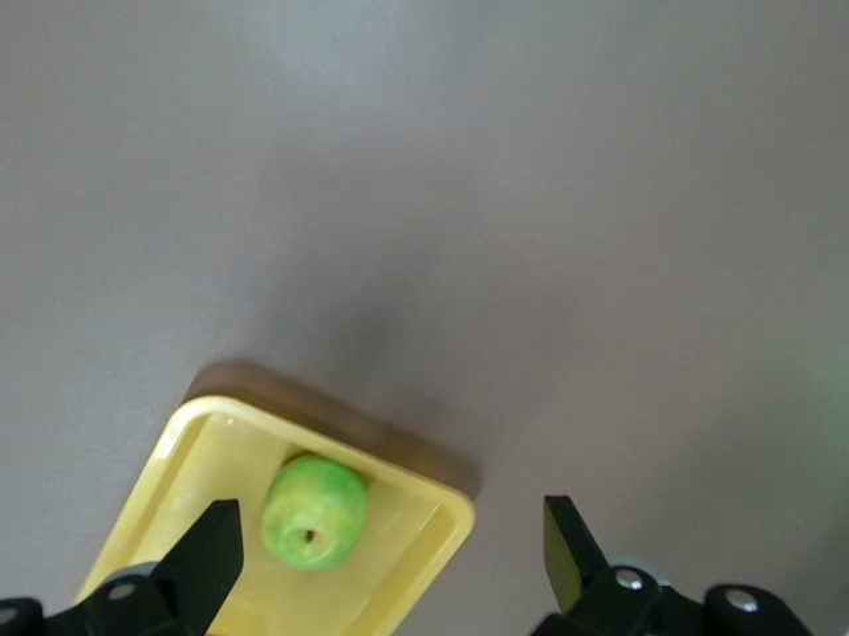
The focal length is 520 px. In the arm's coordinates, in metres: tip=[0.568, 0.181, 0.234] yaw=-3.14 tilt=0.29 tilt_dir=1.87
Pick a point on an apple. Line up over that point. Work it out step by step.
Apple: pixel (316, 500)
Spot straight below the gripper: (381, 280)
Error right in the picture ≈ -0.054 m
Error up in the picture ≈ -0.143 m
Picture right, in the arm's axes = (cos(yaw), sin(yaw)) = (cos(-3.14), sin(-3.14)) = (-1.000, -0.002)
Picture up, in the arm's axes = (-sin(yaw), cos(yaw)) = (0.002, -1.000)
Move = error right × picture right + error up × picture up = -0.054 × (-1.000, -0.002) + (-0.143) × (0.002, -1.000) = (0.054, 0.143) m
Target = tip + move = (0.568, 0.181) + (0.054, 0.143) = (0.622, 0.324) m
Length of the move = √(0.054² + 0.143²) = 0.153 m
Lined up before the move (within 0.02 m)? 0.153 ≥ 0.02, so no
